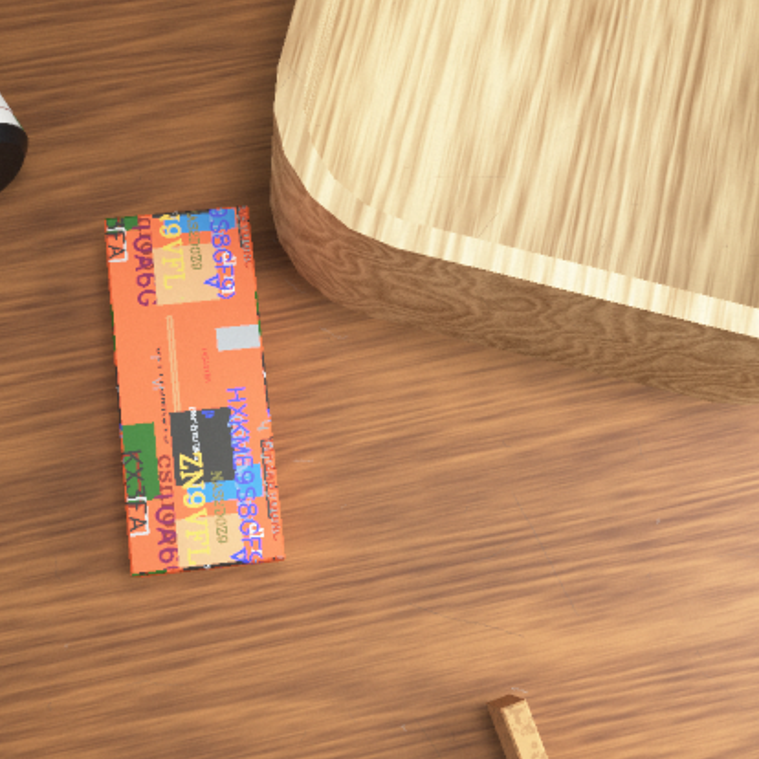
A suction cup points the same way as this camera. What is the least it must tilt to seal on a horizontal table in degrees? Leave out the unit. 12
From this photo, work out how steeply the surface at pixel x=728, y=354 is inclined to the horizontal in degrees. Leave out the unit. 90
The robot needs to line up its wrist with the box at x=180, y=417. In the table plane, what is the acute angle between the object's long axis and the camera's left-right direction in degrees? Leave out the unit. 83
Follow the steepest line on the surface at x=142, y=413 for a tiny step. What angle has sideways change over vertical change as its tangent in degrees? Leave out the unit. 90
